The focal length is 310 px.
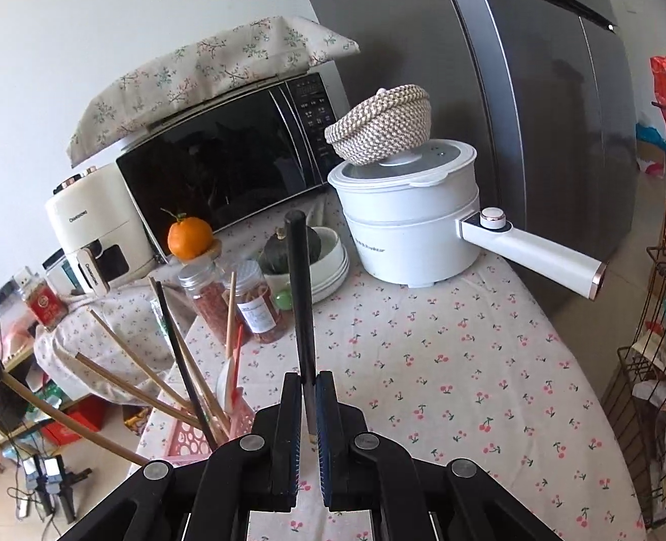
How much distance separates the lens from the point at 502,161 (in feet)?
1.552

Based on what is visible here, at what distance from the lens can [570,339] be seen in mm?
601

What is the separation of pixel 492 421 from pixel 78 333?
83.7 cm

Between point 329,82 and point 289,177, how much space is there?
45.7cm

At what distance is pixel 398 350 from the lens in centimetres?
38.4

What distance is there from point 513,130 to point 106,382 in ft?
3.368

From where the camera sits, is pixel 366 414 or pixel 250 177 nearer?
pixel 366 414

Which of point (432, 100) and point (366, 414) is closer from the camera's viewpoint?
point (366, 414)

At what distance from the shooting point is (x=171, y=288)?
24.65 inches

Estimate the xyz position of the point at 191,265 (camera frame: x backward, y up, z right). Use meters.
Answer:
(-0.436, 0.011, -0.211)

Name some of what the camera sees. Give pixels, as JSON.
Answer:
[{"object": "black chopstick", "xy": [301, 294]}]

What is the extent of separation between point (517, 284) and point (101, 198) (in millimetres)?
814

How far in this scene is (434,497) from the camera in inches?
2.35

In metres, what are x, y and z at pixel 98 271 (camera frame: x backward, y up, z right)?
(-0.534, 0.010, -0.501)

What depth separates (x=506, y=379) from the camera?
0.966 feet

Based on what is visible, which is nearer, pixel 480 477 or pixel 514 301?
pixel 480 477

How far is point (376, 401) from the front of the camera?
1.080ft

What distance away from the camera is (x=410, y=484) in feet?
0.192
